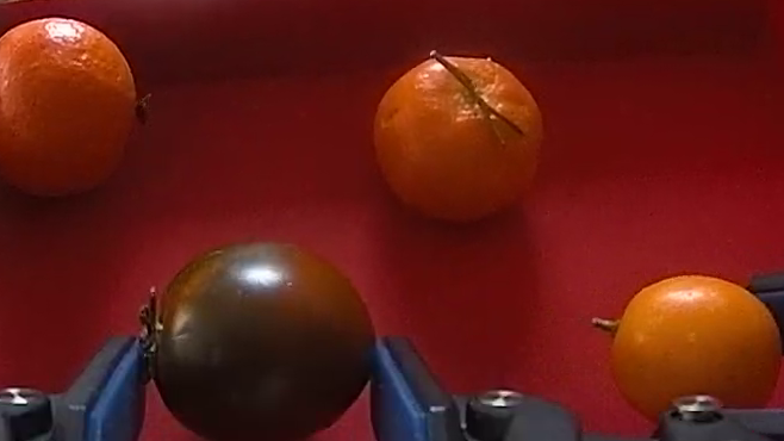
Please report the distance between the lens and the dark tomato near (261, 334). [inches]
5 in
